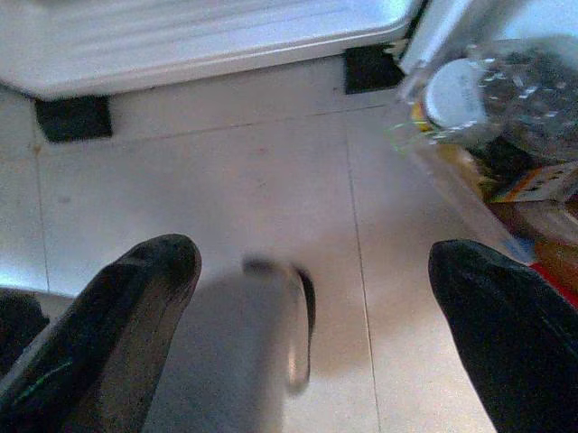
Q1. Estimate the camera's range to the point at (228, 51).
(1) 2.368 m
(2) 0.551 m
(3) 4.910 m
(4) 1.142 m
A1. 2

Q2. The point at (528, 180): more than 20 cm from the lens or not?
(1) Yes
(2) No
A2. 1

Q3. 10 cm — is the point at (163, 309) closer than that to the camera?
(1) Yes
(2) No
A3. 1

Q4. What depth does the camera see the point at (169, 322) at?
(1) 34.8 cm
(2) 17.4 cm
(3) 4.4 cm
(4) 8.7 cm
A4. 4

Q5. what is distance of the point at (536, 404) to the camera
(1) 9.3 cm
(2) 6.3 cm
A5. 2

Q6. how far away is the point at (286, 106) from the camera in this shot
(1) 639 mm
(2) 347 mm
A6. 1

